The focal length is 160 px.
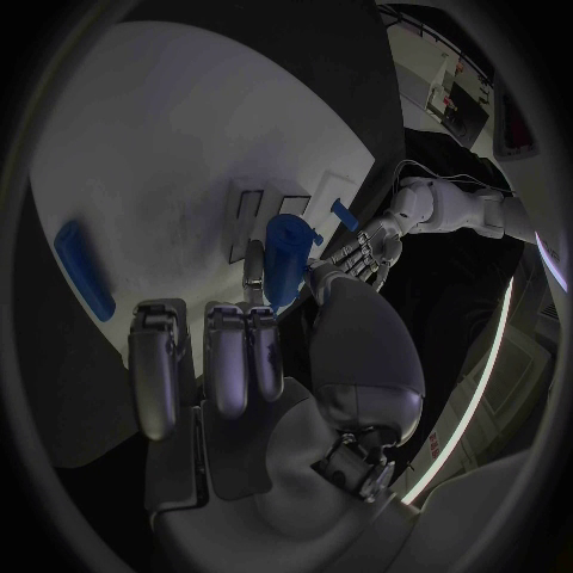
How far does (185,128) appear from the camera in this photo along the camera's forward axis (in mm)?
59

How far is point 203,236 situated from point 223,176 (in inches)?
1.65

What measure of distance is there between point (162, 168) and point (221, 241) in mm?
73

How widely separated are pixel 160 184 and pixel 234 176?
5.0 centimetres

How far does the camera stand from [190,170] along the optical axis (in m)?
0.075

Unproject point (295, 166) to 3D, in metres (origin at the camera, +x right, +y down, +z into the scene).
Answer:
(0.012, -0.090, 0.135)

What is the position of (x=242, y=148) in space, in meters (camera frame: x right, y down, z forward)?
(-0.027, -0.074, 0.091)

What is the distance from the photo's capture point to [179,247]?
0.104m

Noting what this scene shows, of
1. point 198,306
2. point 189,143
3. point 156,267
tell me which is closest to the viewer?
point 189,143

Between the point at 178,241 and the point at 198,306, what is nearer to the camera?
the point at 178,241

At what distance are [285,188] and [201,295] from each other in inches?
4.86

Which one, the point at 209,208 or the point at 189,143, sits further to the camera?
the point at 209,208

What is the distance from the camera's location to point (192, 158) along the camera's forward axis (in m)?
0.072

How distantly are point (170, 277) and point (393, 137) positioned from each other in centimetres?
47.9

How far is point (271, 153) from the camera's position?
0.109 meters

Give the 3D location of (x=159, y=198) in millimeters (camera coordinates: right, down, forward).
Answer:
(-70, -40, 71)

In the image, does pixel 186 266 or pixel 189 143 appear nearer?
pixel 189 143

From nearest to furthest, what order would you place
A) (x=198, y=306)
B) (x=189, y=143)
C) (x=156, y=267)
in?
(x=189, y=143), (x=156, y=267), (x=198, y=306)

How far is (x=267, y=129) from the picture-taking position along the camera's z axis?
0.093 meters

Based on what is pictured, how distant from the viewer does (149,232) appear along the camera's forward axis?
78mm

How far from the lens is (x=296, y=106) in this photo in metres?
0.094

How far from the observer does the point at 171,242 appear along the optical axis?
96 mm
